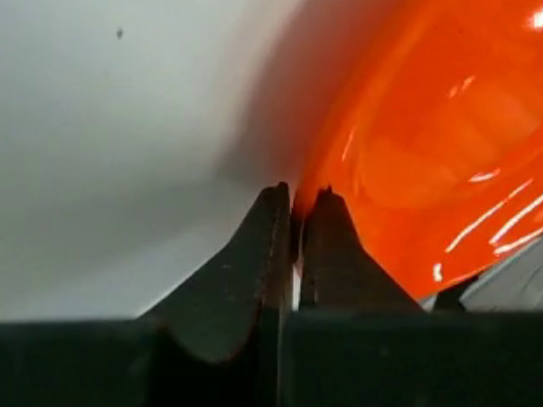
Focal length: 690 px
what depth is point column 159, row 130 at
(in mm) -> 123
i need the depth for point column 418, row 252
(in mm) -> 196
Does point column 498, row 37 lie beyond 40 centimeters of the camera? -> No
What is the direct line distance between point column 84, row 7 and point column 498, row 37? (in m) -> 0.096
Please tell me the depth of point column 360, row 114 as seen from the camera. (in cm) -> 13.4
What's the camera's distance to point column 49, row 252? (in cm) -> 13.5
